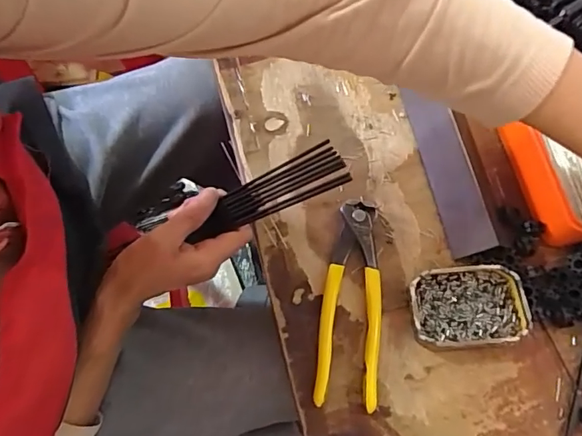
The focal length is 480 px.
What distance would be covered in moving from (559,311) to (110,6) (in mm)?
375

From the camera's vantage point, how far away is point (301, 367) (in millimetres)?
371

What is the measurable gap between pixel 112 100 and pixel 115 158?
0.212ft

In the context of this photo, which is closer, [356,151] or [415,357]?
[415,357]

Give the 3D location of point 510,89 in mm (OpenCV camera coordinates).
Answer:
(129, -76, 280)

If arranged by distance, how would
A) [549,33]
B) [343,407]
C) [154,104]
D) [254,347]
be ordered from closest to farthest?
[549,33] → [343,407] → [254,347] → [154,104]

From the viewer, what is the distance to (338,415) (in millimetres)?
360

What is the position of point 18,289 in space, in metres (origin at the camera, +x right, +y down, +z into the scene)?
(-0.173, 0.045, 0.301)

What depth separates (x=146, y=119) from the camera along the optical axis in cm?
52.9

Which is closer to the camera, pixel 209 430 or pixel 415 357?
pixel 415 357

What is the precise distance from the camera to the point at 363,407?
363mm

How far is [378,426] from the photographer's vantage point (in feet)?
1.175

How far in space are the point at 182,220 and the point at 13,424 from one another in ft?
0.584

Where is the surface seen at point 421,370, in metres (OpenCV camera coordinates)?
(0.102, 0.119, 0.372)

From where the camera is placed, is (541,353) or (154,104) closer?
(541,353)

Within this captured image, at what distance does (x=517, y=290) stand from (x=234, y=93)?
0.307m

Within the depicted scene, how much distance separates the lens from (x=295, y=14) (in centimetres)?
27.7

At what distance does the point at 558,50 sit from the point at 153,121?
15.74 inches

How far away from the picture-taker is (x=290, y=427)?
0.469 metres

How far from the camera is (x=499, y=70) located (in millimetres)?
279

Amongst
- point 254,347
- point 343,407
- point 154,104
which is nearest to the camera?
point 343,407

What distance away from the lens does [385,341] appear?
0.382 metres

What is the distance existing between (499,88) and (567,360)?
231 mm
